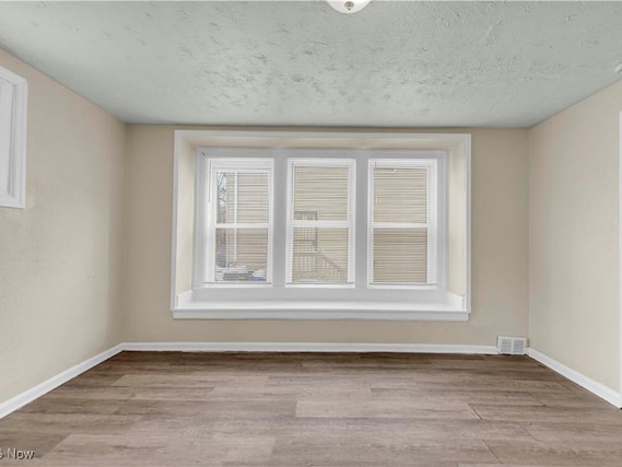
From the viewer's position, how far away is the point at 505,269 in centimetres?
364

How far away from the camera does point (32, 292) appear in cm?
259

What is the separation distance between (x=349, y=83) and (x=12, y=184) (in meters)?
2.34

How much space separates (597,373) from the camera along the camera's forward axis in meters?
2.70

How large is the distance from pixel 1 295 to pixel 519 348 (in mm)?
4238

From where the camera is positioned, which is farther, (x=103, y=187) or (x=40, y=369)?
(x=103, y=187)

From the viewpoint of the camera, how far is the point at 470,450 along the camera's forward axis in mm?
1970

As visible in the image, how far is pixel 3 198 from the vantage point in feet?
7.69

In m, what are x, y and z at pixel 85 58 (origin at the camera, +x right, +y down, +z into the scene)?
(-1.42, -1.10, 2.38)

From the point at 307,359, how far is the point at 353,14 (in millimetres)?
2795

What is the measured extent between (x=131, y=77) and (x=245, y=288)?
232cm

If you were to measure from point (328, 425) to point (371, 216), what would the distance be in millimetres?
2390

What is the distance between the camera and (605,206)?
2.64 m

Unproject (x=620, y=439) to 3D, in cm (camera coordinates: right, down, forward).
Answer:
(179, 119, 208)

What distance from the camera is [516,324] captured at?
3636 millimetres

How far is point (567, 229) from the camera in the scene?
3.06 metres

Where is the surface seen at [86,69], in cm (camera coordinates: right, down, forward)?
(-151, -111, 254)

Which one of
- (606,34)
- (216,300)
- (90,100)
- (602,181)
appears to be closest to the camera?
(606,34)

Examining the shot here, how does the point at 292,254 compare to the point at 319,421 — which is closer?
the point at 319,421

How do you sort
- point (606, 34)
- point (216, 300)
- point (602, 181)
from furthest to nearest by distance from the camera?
1. point (216, 300)
2. point (602, 181)
3. point (606, 34)

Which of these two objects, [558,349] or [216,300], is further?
[216,300]

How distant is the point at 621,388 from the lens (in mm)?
2459

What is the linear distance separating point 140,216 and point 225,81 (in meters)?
1.81
